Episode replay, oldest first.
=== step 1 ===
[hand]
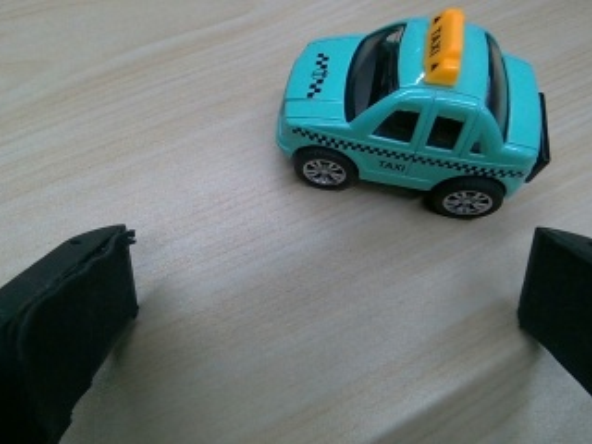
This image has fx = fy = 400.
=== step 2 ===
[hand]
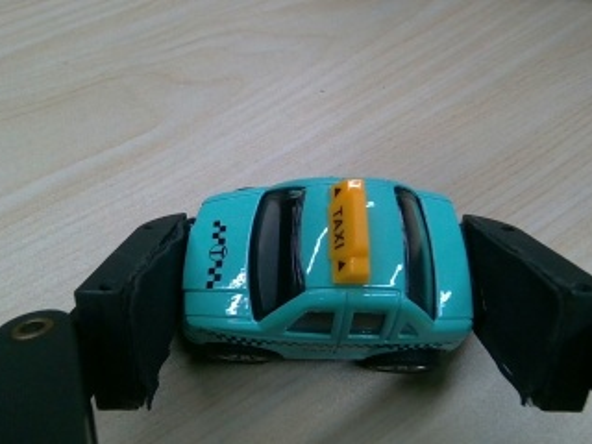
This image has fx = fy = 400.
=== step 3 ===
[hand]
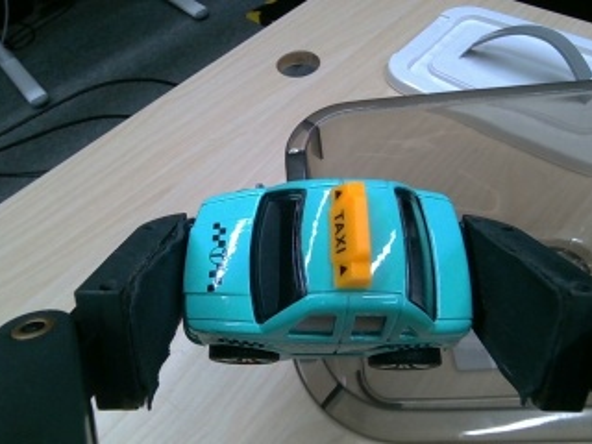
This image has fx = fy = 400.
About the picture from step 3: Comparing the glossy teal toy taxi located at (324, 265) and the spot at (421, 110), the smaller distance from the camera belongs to the glossy teal toy taxi located at (324, 265).
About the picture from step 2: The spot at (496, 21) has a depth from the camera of 15.5 cm.
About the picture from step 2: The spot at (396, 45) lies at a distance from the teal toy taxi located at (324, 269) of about 11.5 cm.
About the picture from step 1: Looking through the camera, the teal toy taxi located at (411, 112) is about 8.9 cm away.
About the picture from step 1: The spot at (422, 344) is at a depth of 9.7 cm.
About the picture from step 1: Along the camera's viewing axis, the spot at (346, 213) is 11.2 cm out.
